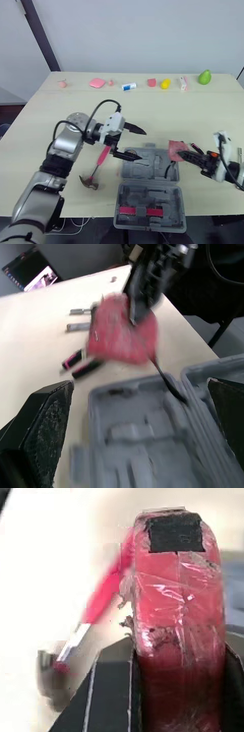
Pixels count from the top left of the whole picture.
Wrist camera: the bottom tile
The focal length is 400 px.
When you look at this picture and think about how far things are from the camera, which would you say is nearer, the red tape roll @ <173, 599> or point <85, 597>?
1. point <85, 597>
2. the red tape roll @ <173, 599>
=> 2. the red tape roll @ <173, 599>
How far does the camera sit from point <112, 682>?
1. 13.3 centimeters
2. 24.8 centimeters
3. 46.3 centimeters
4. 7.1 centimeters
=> 4. 7.1 centimeters
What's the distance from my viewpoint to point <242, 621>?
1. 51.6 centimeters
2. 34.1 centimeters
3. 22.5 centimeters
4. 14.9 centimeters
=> 3. 22.5 centimeters
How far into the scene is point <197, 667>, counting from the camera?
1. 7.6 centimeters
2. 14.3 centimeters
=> 1. 7.6 centimeters
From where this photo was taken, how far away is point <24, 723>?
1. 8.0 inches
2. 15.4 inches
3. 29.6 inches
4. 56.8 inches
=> 2. 15.4 inches
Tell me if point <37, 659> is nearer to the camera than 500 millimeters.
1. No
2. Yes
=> 2. Yes
